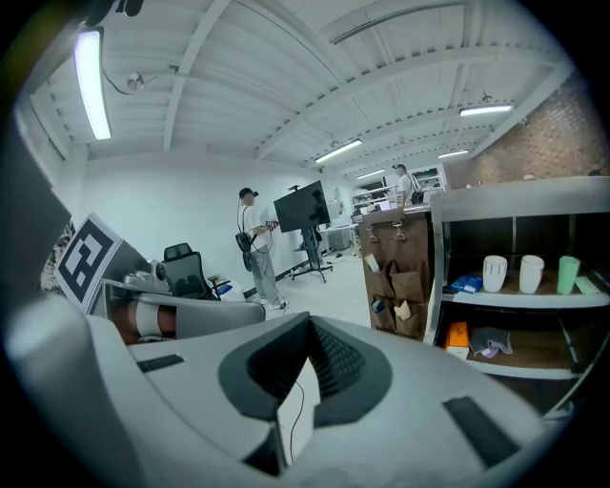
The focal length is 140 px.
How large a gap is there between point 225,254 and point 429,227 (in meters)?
2.499

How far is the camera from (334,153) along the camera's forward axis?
2.804m

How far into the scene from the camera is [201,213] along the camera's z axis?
6.409 feet

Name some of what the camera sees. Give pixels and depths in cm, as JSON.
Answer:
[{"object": "pocket panel", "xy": [395, 277], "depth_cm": 41.7}]

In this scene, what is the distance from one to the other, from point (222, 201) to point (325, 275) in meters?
2.252

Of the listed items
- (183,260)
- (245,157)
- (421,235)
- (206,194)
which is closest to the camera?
(421,235)

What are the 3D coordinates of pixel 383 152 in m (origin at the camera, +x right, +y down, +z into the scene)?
(2.271, -2.623, 3.499)

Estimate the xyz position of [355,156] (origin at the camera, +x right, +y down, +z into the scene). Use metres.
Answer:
(1.479, -2.586, 3.825)

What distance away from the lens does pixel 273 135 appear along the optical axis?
2.320 m

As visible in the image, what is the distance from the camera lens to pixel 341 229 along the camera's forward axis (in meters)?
3.588

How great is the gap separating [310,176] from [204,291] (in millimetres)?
3653

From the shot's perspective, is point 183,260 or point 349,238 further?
point 349,238

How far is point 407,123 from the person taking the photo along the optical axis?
202.5cm

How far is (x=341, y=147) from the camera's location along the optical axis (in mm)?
2568

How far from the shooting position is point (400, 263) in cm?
44.3

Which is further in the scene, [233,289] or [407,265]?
[233,289]

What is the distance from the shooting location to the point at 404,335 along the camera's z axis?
487 mm

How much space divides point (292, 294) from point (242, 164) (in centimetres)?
258.5
